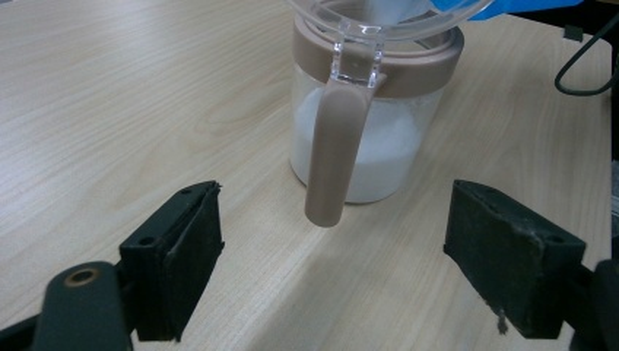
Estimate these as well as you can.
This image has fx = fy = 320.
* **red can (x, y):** No red can visible
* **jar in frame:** Yes
